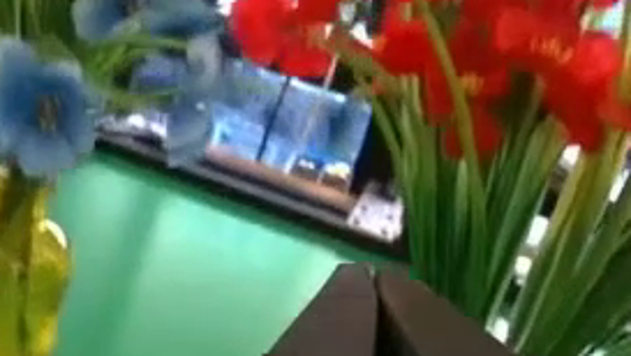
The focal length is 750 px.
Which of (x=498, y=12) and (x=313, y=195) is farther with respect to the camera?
(x=313, y=195)

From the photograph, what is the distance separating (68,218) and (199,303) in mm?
157

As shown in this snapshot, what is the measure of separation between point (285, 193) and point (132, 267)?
0.29m

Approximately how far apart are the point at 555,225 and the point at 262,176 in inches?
26.17

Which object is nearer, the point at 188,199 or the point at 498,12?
the point at 498,12

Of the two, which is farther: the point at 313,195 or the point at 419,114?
the point at 313,195

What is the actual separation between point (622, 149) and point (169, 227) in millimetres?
536

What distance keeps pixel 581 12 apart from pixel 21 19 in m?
0.21

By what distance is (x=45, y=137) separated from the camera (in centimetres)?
20.5

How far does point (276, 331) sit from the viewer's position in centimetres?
57.4

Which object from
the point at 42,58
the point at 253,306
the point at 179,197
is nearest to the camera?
the point at 42,58

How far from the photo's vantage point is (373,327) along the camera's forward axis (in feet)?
0.28

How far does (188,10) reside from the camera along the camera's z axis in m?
0.27

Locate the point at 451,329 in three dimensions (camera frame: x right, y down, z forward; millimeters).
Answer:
(15, 16, 81)

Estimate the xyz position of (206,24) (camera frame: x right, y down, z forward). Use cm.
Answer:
(-3.9, -5.4, 26.4)

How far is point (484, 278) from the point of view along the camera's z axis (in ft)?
0.80

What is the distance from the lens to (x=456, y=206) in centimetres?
23.6

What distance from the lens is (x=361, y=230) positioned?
815 millimetres

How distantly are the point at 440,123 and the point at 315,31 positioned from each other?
0.05 m

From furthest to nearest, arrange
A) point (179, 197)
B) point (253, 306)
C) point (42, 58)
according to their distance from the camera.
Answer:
1. point (179, 197)
2. point (253, 306)
3. point (42, 58)

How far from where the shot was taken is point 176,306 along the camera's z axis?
0.56 m

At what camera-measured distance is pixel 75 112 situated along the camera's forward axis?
20.8 centimetres

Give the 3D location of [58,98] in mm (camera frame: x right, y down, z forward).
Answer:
(-71, -22, 205)
